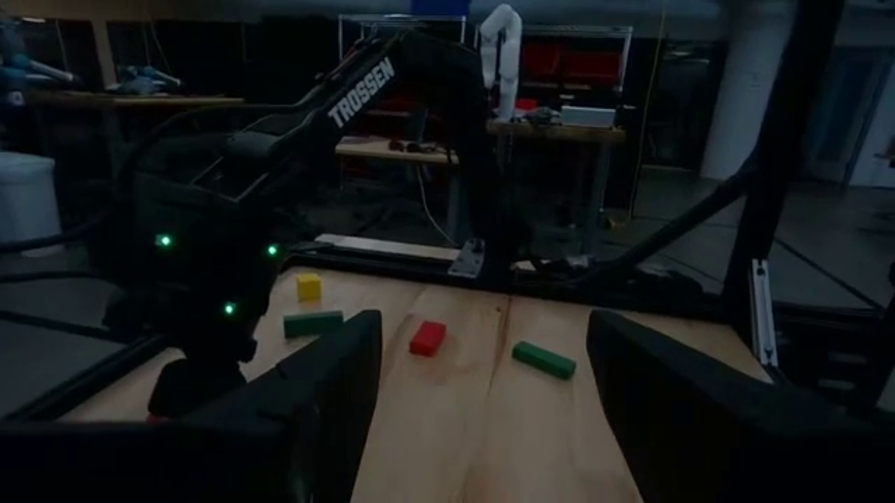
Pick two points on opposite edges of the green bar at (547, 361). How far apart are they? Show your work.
Real span ≈ 7.8 cm
Endpoints: (513, 348), (574, 372)
Apparent span = √((574 − 513)² + (372 − 348)²) = 66 px
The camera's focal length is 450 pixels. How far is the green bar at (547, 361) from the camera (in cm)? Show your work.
Depth = focal length × real span ÷ apparent span = 450 × 7.8 ÷ 66 = 53.2 cm
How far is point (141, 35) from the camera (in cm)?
389.2
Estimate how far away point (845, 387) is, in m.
0.67
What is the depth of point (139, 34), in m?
3.89
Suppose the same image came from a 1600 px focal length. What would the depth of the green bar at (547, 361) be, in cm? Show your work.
Depth = focal length × real span ÷ apparent span = 1600 × 7.8 ÷ 66 = 189.1 cm
